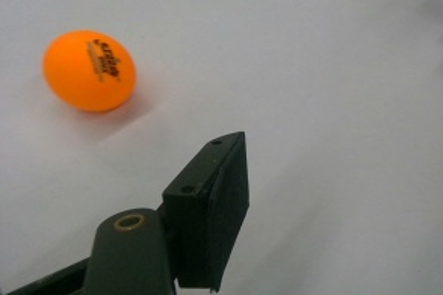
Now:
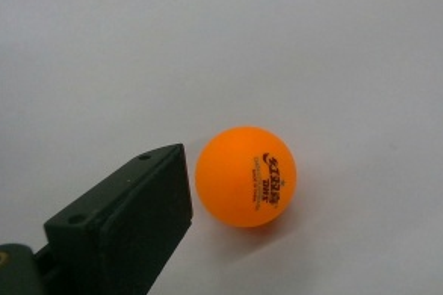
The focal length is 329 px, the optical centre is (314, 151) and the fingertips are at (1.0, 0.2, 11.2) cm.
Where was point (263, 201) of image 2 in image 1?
[104, 73]
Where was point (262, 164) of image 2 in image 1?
[95, 46]
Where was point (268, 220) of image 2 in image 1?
[118, 103]
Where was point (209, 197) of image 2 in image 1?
[58, 85]
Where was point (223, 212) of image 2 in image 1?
[72, 98]
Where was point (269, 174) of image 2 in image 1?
[103, 53]
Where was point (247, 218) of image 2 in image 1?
[97, 102]
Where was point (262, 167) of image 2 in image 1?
[95, 47]
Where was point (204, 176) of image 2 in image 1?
[49, 68]
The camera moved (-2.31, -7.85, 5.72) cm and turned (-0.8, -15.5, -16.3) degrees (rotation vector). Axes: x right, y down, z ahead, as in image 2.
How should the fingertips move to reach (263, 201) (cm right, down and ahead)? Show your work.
Match in image 1: (104, 73)
Lens distortion: small
Corrected for the turn = (104, 73) rotated by (0.8, 15.5, 16.3) degrees = (238, 39)
Shift in y = 39 − 201 = -162 px
Pixels from centre = 39 − 151 = -112 px
Depth = (focal length × move down − pixels from centre × move ahead) ÷ shift = (329 × (-7.85) − (-112) × 5.72) ÷ (-162) = (-2582.65 − (-640.64)) ÷ (-162) = -1942.01 ÷ (-162) = 12.0 cm
Right of the camera = (x − centre x) × depth ÷ focal length = (263 − 314) × 12.0 ÷ 329 = -1.9 cm
Down from the camera = (y − centre y) × depth ÷ focal length = (201 − 151) × 12.0 ÷ 329 = 1.8 cm
From the fingertips = (right, down, depth) − fingertips = (-1.9, 1.8, 12.0) − (1.0, 0.2, 11.2) = (-2.9, 1.6, 0.8) cm
If I closed now, would that point be between the fingertips? no
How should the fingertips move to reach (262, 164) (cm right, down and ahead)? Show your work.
Match in image 1: (95, 46)
Lens distortion: small
Corrected for the turn = (95, 46) rotated by (0.8, 15.5, 16.3) degrees = (237, 14)
Shift in y = 14 − 164 = -150 px
Pixels from centre = 14 − 151 = -137 px
Depth = (focal length × move down − pixels from centre × move ahead) ÷ shift = (329 × (-7.85) − (-137) × 5.72) ÷ (-150) = (-2582.65 − (-783.64)) ÷ (-150) = -1799.01 ÷ (-150) = 12.0 cm
Right of the camera = (x − centre x) × depth ÷ focal length = (262 − 314) × 12.0 ÷ 329 = -1.9 cm
Down from the camera = (y − centre y) × depth ÷ focal length = (164 − 151) × 12.0 ÷ 329 = 0.5 cm
From the fingertips = (right, down, depth) − fingertips = (-1.9, 0.5, 12.0) − (1.0, 0.2, 11.2) = (-2.9, 0.3, 0.8) cm
If I closed now, would that point be between the fingertips? maybe
